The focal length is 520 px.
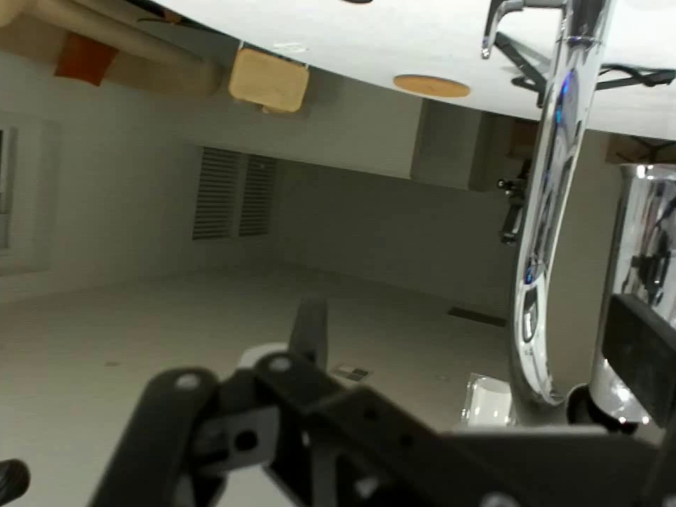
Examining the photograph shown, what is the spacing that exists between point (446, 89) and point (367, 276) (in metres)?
6.35

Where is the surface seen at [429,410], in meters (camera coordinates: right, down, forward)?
(0.691, 1.181, 3.842)

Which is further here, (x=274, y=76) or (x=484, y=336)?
(x=484, y=336)

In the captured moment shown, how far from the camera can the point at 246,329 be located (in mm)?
4942

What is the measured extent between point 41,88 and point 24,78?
0.15 meters

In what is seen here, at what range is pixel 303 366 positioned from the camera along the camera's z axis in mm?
114

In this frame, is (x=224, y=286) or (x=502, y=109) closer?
(x=502, y=109)

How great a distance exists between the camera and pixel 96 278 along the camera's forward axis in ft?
18.26

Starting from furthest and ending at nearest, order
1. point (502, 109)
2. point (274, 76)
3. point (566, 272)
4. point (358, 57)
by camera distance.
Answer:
point (566, 272) → point (274, 76) → point (502, 109) → point (358, 57)

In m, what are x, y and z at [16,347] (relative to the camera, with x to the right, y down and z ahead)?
(-2.286, 0.672, 3.834)

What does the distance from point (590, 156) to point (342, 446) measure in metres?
5.09

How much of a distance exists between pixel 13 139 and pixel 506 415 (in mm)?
4783

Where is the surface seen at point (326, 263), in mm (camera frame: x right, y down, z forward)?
(-169, 144, 7880)

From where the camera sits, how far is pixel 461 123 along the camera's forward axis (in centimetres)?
577.1

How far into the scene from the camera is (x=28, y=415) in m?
2.98

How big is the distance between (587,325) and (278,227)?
4823 millimetres

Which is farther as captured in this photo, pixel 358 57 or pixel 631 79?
pixel 358 57

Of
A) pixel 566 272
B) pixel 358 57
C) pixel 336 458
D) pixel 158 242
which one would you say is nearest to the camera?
pixel 336 458

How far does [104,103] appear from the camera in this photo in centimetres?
516.7

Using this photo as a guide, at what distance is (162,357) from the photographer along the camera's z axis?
13.264 feet

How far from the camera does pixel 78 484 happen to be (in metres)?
2.46

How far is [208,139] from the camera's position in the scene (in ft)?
19.75

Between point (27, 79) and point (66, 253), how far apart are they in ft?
5.32
